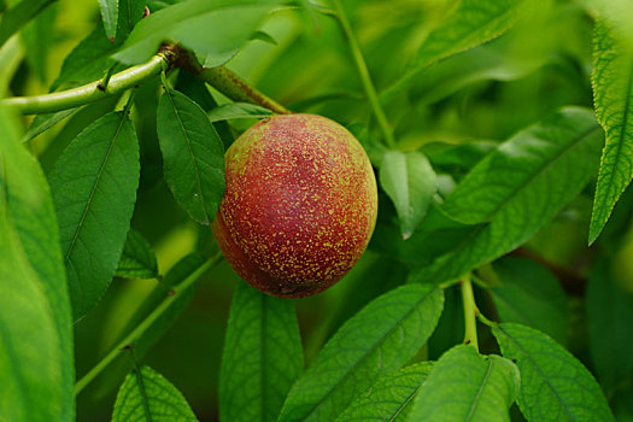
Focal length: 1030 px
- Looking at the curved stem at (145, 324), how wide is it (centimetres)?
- roughly 0.3 cm
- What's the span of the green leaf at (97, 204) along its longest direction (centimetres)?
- roughly 6.4 cm
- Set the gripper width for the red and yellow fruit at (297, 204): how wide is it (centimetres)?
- roughly 5.9 cm
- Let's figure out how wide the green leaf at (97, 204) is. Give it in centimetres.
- roughly 2.5 cm
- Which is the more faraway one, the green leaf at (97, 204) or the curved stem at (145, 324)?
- the curved stem
